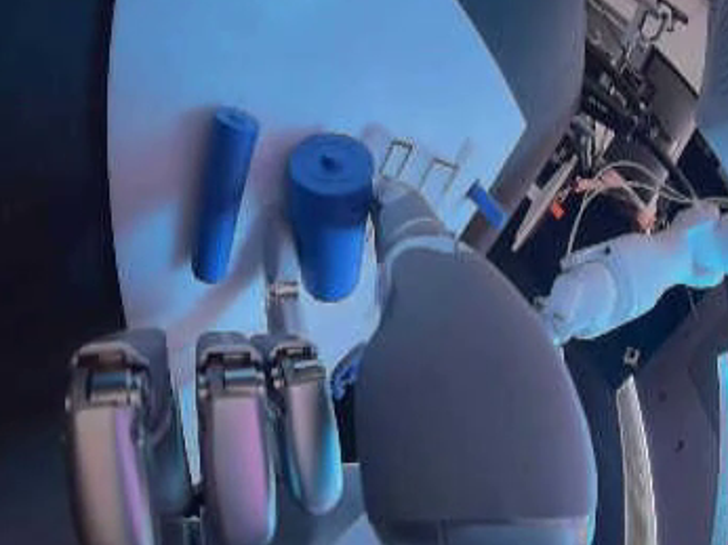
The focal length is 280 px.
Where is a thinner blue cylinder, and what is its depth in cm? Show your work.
Position in the image: (226, 188)
Edges: (204, 282), (237, 111)
Apparent size = sqrt((237 - 204)^2 + (282 - 111)^2) = 174 px
Physical size: about 5.0 cm
Depth = focal length * physical size / apparent size = 280 * 5.0 / 174 = 8.0 cm
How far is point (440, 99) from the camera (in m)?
0.150
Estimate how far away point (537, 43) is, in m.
0.181
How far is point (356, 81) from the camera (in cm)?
10.5
